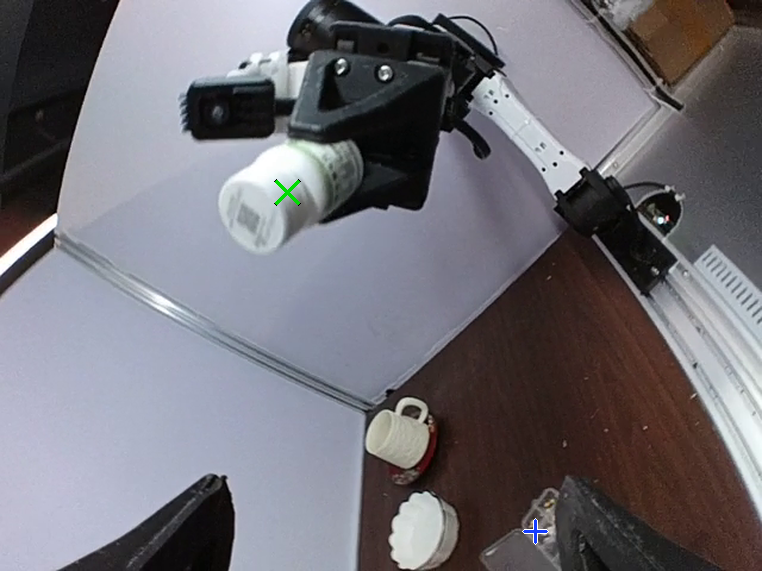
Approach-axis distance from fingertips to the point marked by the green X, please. 43 millimeters
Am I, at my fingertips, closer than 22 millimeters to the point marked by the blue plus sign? no
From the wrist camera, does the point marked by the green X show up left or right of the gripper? left
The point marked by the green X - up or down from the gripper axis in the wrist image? up
